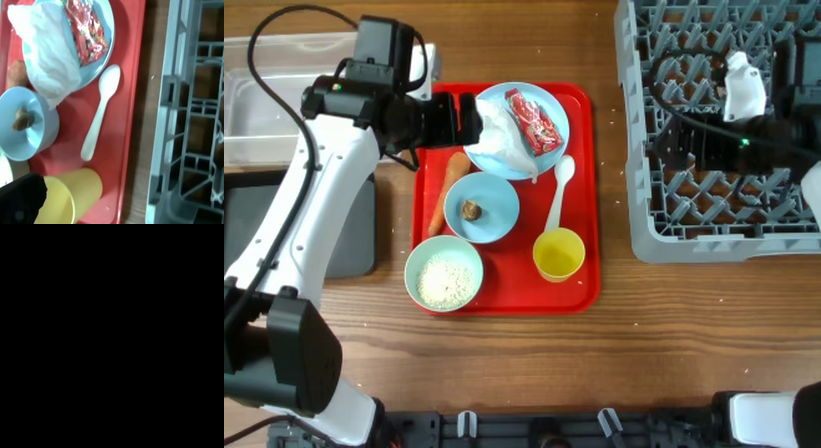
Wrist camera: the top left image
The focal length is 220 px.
Operator: I need to line up with the yellow cup near (77, 191). How far sideways in centimeters? Leave out the unit. Count right as positive.
Robot: -8.7
Operator: How much more must the gripper move forward for its fingers to be level with the yellow cup near (77, 191) in centimeters? Leave out the unit.
Robot: 13.2
Operator: Is the target, the small brown scrap near (21, 119), left or right of where the fingers are?
Robot: left
